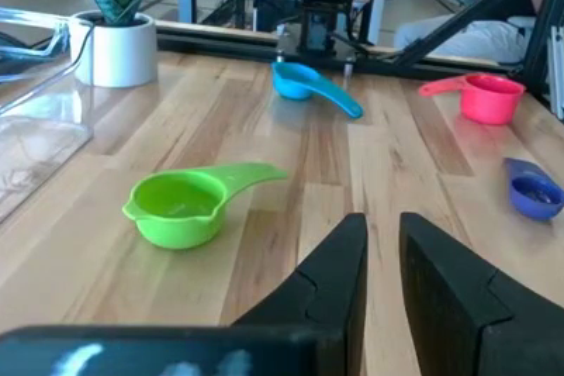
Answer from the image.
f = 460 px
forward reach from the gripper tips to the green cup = 219 millimetres
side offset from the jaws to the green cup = 138 millimetres to the left
